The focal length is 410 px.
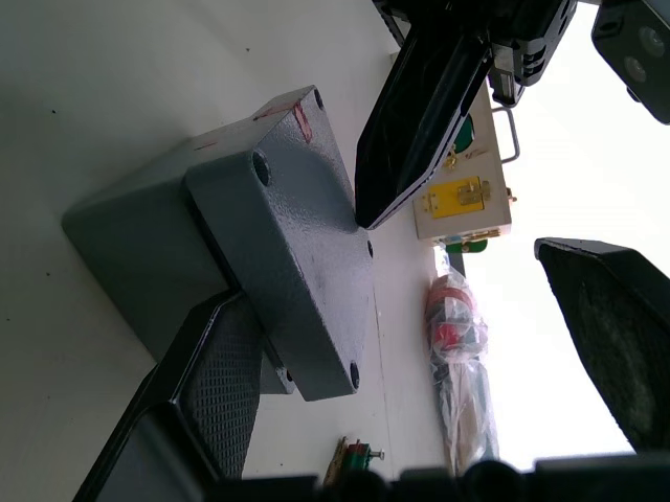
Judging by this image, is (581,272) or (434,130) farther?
(434,130)

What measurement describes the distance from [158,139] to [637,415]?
0.134 meters

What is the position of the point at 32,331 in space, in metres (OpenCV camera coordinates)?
(-0.062, 0.017, 0.083)

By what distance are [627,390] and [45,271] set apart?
115 mm

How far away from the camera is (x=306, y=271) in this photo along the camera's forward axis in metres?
0.095

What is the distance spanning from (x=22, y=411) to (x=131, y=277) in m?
0.033

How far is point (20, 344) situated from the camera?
0.081 metres

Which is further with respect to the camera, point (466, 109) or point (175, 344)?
point (466, 109)

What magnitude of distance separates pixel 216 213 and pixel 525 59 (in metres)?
0.110

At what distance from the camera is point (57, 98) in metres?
0.096

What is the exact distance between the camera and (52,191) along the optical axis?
9.1 centimetres

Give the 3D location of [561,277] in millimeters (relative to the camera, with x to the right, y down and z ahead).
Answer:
(50, 7, 90)

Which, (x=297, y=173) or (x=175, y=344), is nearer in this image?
(x=175, y=344)

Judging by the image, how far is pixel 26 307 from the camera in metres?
0.083

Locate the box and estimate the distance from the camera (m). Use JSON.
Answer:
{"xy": [137, 263], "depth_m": 0.096}

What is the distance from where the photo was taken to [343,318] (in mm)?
114

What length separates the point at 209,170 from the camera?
82 millimetres

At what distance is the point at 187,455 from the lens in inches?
2.43
